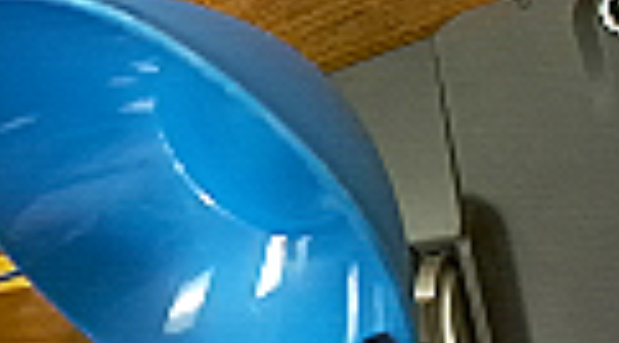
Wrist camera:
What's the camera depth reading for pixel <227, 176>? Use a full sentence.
In this image, the depth of pixel <227, 176> is roughly 19.3 cm.
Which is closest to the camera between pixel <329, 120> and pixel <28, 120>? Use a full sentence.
Pixel <329, 120> and pixel <28, 120> differ in depth, and the closer of them is pixel <329, 120>.
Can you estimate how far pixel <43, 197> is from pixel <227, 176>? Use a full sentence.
Going straight from pixel <227, 176> to pixel <43, 197> covers 6.9 cm.
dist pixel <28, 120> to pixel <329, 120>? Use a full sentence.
The direct distance between pixel <28, 120> and pixel <329, 120> works out to 11.6 cm.
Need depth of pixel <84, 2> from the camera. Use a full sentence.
In this image, the depth of pixel <84, 2> is roughly 9.6 cm.
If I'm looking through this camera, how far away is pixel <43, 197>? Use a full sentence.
Pixel <43, 197> is at a depth of 18.0 cm.
